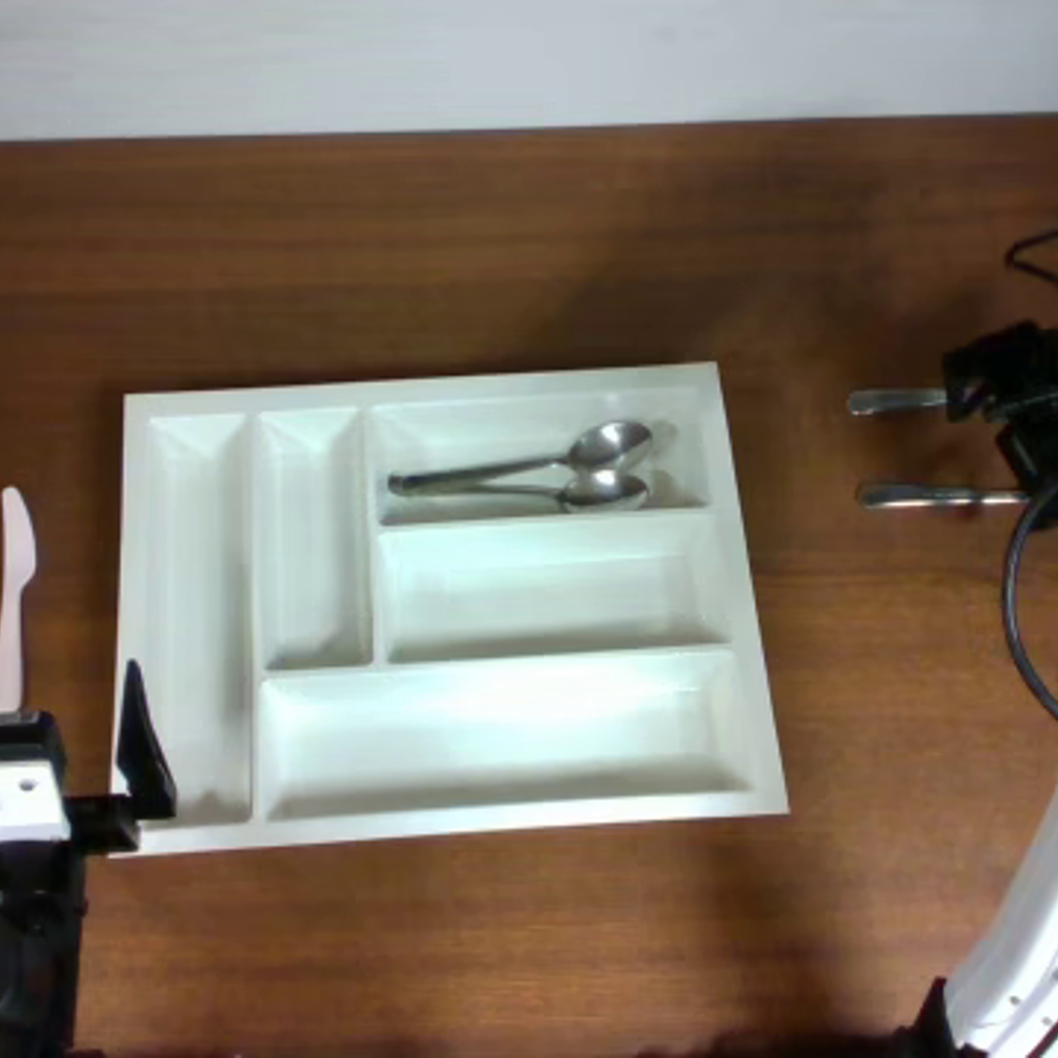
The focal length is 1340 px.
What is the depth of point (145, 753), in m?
0.708
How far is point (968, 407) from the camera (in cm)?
95.7
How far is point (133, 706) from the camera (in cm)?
73.4
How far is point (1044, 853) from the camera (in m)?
0.648
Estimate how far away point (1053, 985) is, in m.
0.649
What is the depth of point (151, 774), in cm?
71.8
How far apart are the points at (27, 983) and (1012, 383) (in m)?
0.682
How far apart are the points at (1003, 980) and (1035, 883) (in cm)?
5.3
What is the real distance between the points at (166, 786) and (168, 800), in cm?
1.1
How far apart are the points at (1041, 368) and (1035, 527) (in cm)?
10.7
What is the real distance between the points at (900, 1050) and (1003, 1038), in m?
0.068
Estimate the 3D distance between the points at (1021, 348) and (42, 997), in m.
0.705
